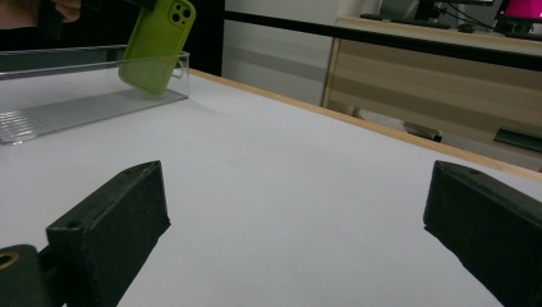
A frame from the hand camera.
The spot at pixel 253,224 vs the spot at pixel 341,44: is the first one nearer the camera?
Yep
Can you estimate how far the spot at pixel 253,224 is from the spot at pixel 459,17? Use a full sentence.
The Euclidean distance from the spot at pixel 459,17 to the spot at pixel 253,224 measures 205 centimeters.
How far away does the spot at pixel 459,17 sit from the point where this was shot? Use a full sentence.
The spot at pixel 459,17 has a depth from the camera of 167 centimeters.
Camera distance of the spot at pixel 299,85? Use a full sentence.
The distance from the camera to the spot at pixel 299,85 comes out to 161 centimeters.
